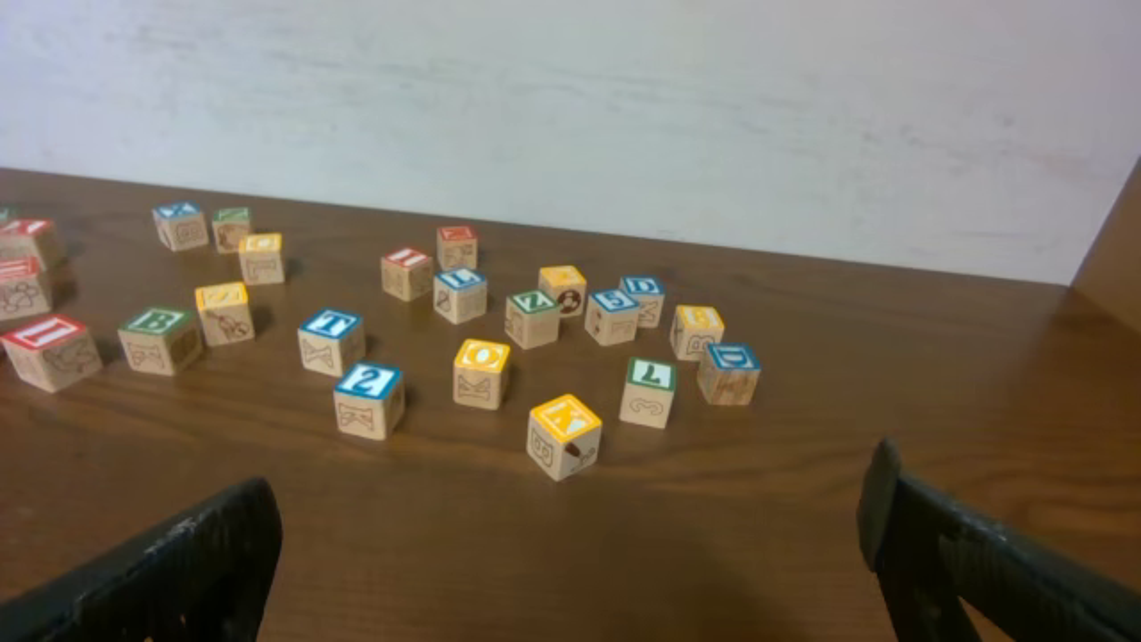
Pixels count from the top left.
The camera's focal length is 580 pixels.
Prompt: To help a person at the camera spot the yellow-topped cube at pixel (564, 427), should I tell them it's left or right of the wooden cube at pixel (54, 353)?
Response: right

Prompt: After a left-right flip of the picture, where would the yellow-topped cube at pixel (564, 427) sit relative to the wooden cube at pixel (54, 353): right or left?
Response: left

